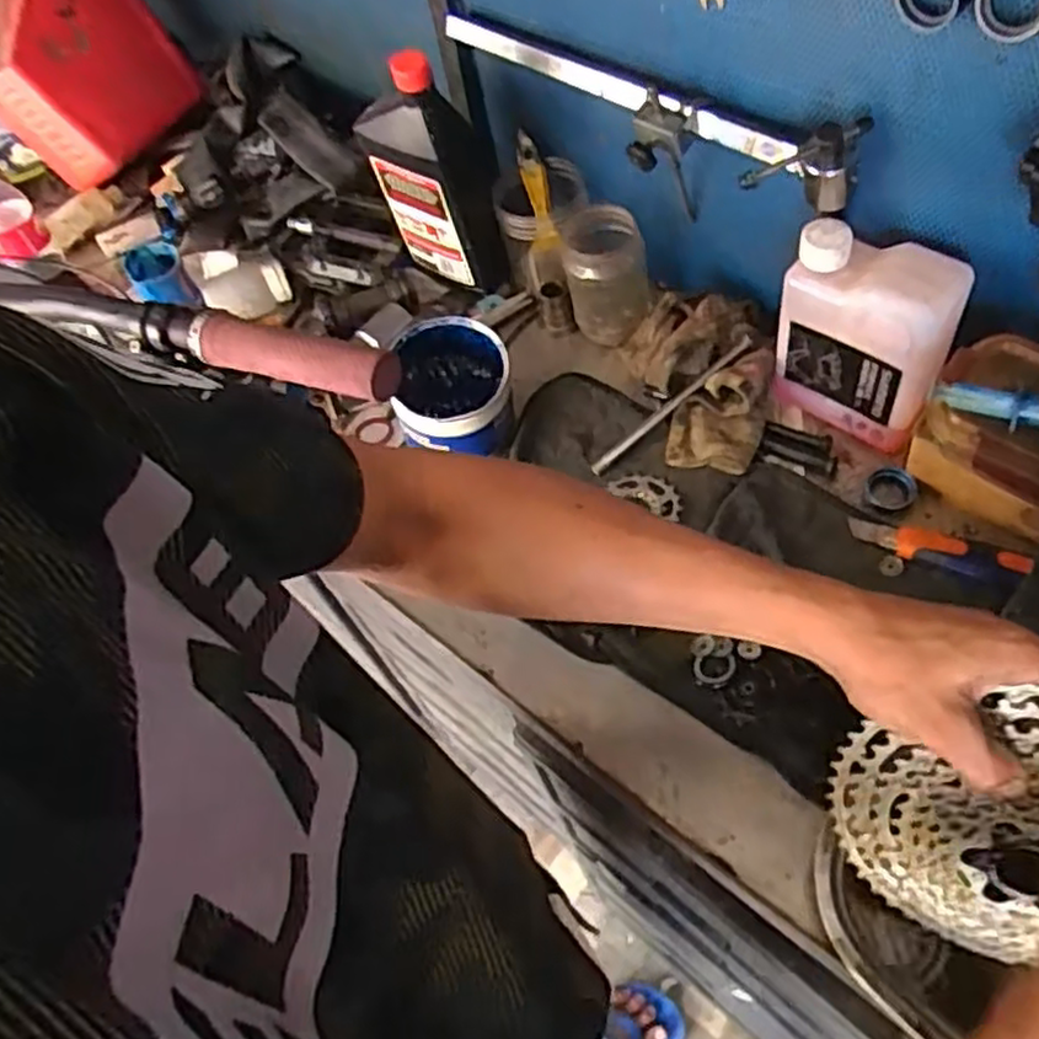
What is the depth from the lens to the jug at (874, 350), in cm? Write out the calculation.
Opposite edges: (905, 241), (832, 433)
Real size across the view ≈ 16.0 cm
Size in the image = √((905 - 832)² + (433 - 241)²) = 205 px
Focal length ≈ 830 px
Depth = focal length × real size / size in the image = 830 × 16.0 / 205 = 64.8 cm
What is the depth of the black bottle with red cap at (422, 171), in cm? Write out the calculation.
Opposite edges: (390, 57), (496, 292)
Real size across the view ≈ 23.8 cm
Size in the image = √((496 - 390)² + (292 - 57)²) = 258 px
Depth = focal length × real size / size in the image = 830 × 23.8 / 258 = 76.6 cm
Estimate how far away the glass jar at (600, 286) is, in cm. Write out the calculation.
Opposite edges: (588, 205), (620, 346)
Real size across the view ≈ 13.4 cm
Size in the image = √((620 - 588)² + (346 - 205)²) = 145 px
Depth = focal length × real size / size in the image = 830 × 13.4 / 145 = 76.7 cm
